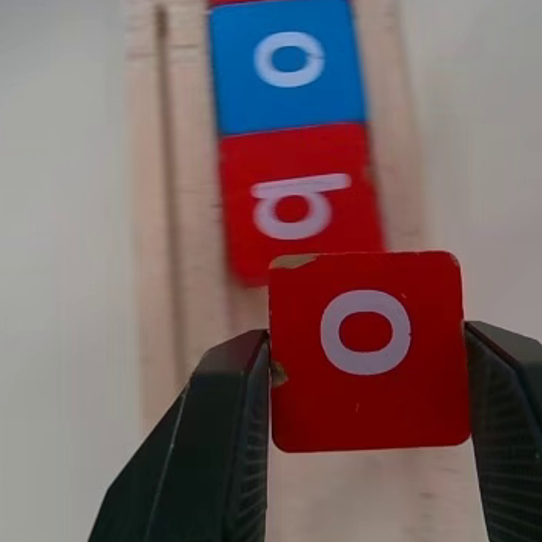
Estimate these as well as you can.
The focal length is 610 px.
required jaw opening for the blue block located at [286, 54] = 30 millimeters
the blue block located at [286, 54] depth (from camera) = 125 millimeters
